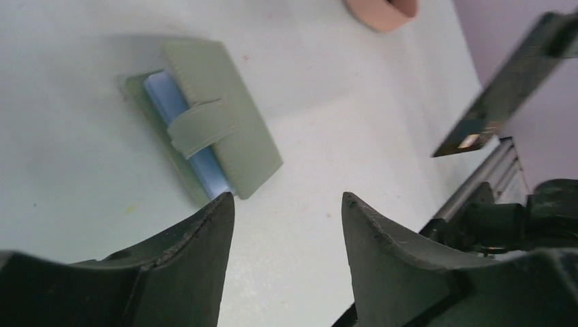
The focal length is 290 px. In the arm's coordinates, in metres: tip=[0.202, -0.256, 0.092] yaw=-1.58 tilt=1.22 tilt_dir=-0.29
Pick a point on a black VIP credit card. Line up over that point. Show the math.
Black VIP credit card: at (549, 45)
Where the gripper would land: (218, 210)
Gap right in the picture ≈ 0.089 m
Gap up in the picture ≈ 0.072 m
Picture right, in the arm's axes = (cos(yaw), sin(yaw)) = (cos(-1.58), sin(-1.58)) = (-0.009, -1.000)
Picture up, in the arm's axes = (-sin(yaw), cos(yaw)) = (1.000, -0.009)
Move = gap right * picture right + gap up * picture up = 0.089 * (-0.009, -1.000) + 0.072 * (1.000, -0.009) = (0.071, -0.090) m
Target = tip + move = (0.202, -0.256) + (0.071, -0.090) = (0.273, -0.346) m
Distance to move = sqrt(0.071^2 + (-0.090)^2) = 0.115 m
Lined up before moving (within 0.02 m)? 0.115 >= 0.02, so no
